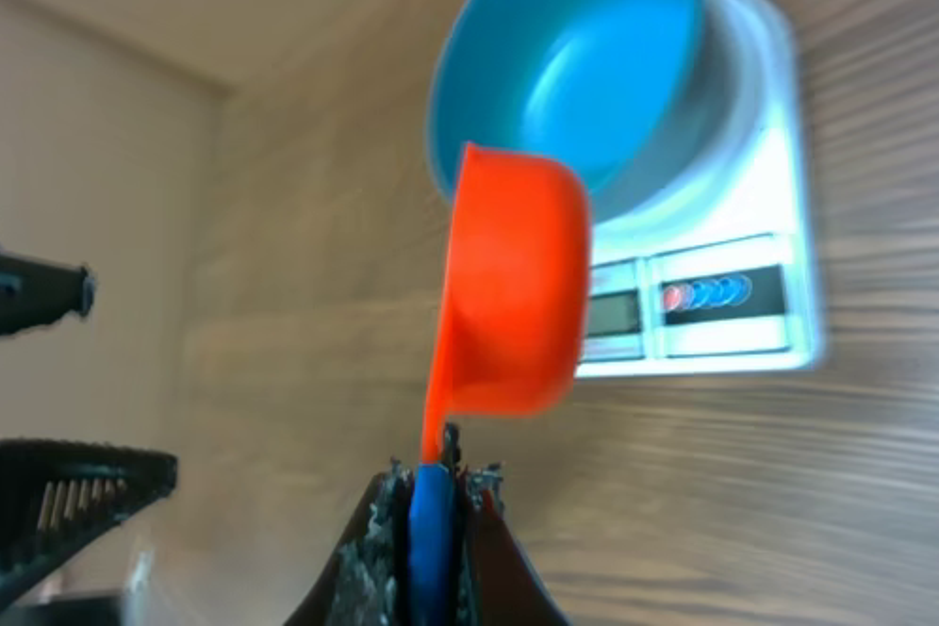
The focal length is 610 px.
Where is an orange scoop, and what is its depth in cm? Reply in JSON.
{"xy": [513, 308], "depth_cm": 10.4}
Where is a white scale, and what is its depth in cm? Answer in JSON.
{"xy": [706, 295], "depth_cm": 30.4}
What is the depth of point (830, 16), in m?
0.304
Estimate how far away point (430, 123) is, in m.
0.360
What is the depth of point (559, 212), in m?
0.111
